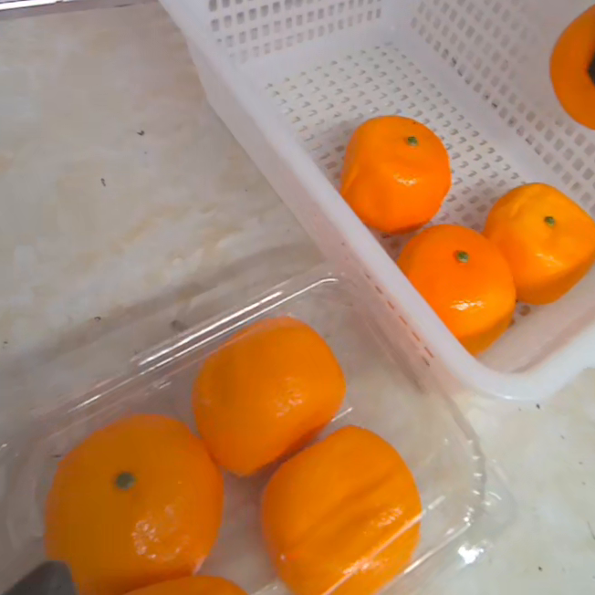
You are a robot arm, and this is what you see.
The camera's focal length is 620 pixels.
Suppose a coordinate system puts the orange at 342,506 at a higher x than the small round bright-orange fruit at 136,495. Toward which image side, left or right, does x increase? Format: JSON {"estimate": "right"}
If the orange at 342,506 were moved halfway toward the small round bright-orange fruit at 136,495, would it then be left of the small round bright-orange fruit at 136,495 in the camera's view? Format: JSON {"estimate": "no"}
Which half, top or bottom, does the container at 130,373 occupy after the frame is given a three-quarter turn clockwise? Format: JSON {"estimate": "bottom"}
